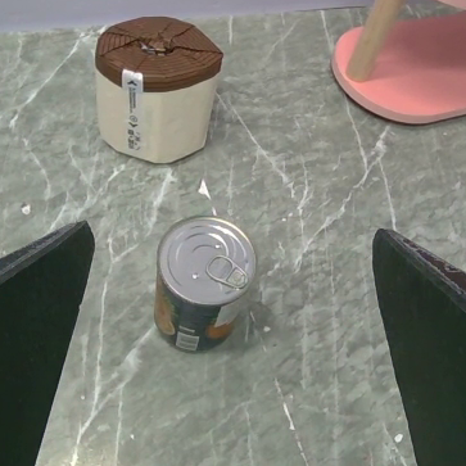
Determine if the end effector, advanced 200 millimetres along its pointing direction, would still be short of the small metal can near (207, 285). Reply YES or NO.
NO.
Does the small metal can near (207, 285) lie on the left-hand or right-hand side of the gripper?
Left.
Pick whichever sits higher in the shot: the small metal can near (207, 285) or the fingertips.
The fingertips.
